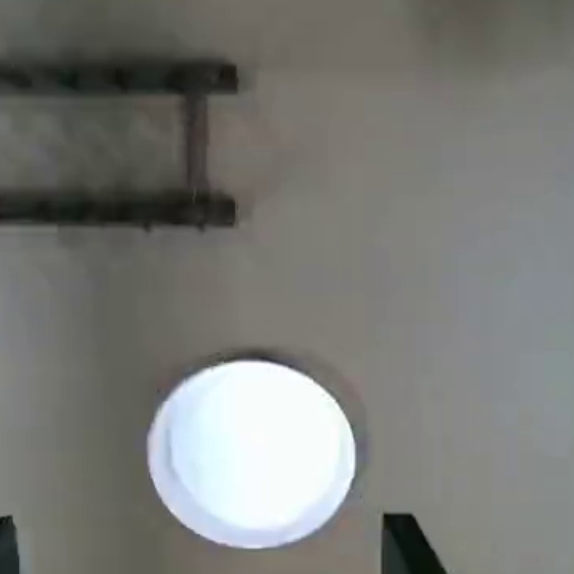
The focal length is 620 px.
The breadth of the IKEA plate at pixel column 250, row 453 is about 0.192 metres.
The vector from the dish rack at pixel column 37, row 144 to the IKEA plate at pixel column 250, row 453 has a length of 0.334 metres.
